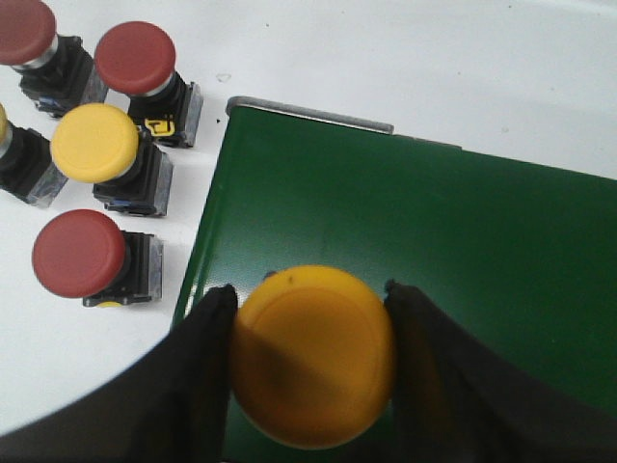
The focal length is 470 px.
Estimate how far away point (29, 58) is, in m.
0.23
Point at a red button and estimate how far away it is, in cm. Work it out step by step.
Location: (80, 248)
Edges: (50, 289), (106, 217)
Size in pixels = √((106 − 50)² + (289 − 217)²) = 91 px
Physical size ≈ 3.6 cm
Distance from the camera = focal length × physical size / size in pixels = 470 × 3.6 / 91 = 18.6 cm
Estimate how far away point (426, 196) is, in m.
0.21
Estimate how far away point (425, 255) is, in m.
0.21
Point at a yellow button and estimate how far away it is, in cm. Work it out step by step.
Location: (94, 140)
Edges: (54, 134), (136, 151)
Size in pixels = √((136 − 54)² + (151 − 134)²) = 84 px
Physical size ≈ 3.7 cm
Distance from the camera = focal length × physical size / size in pixels = 470 × 3.7 / 84 = 20.7 cm
